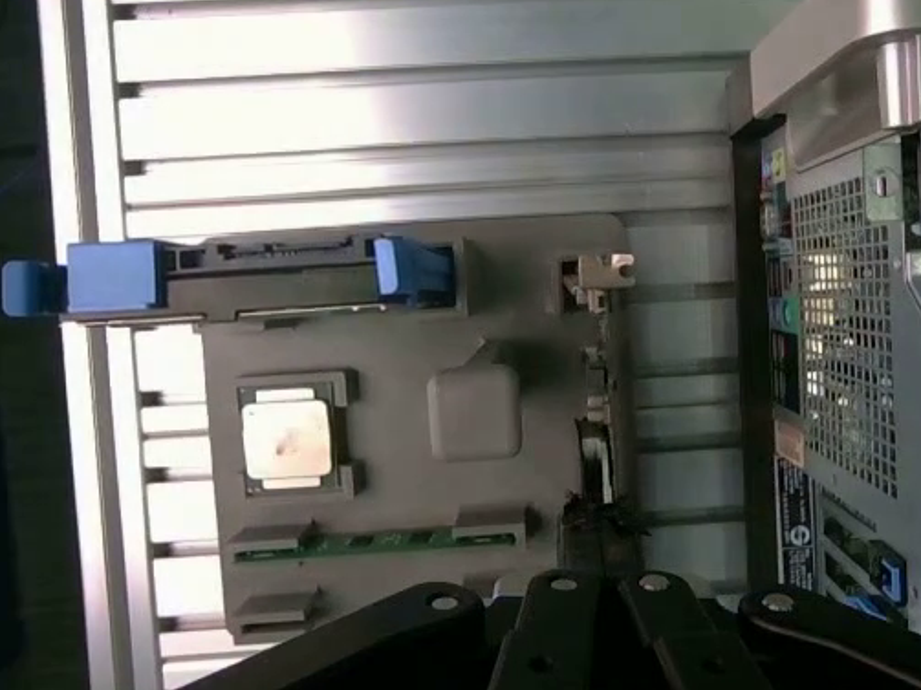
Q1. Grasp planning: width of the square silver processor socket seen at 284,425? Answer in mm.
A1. 42

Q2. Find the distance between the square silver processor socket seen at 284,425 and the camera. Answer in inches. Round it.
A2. 14

